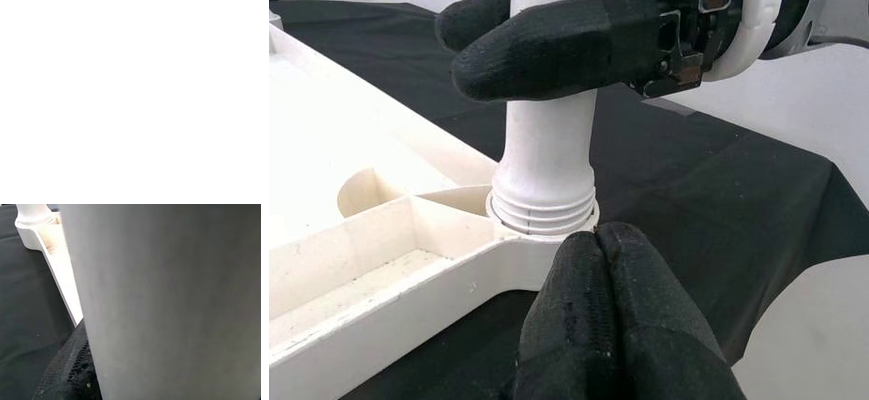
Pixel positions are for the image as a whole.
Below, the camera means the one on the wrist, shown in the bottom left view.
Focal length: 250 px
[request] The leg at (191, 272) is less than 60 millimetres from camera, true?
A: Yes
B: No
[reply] A: Yes
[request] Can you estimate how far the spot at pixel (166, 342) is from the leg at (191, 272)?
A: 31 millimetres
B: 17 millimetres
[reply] B: 17 millimetres
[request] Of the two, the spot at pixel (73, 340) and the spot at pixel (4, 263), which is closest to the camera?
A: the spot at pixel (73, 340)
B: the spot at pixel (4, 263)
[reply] A: the spot at pixel (73, 340)
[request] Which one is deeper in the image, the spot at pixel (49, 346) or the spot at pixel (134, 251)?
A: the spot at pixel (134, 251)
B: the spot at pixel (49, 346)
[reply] B: the spot at pixel (49, 346)
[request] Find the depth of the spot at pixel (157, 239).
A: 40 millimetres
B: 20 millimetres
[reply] A: 40 millimetres
